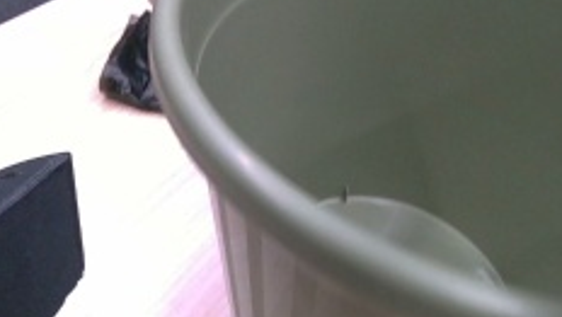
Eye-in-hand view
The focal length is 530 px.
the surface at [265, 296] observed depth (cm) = 16.1
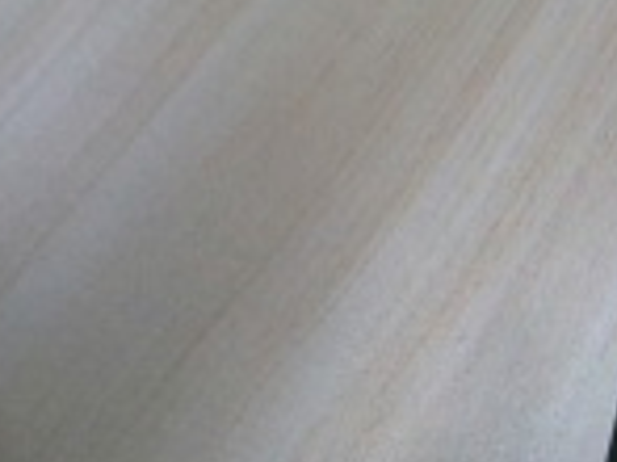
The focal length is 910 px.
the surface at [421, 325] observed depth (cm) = 13.0
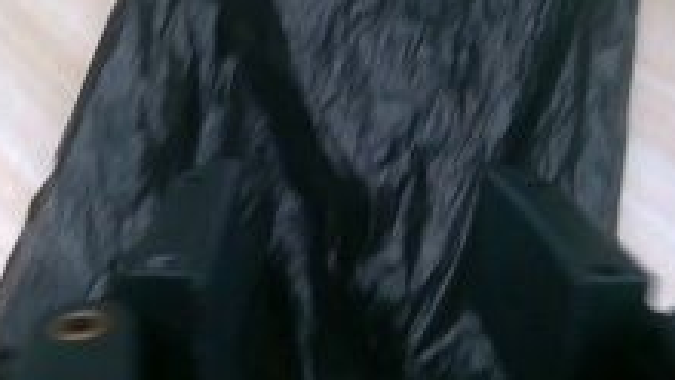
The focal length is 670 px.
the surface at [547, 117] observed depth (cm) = 15.6
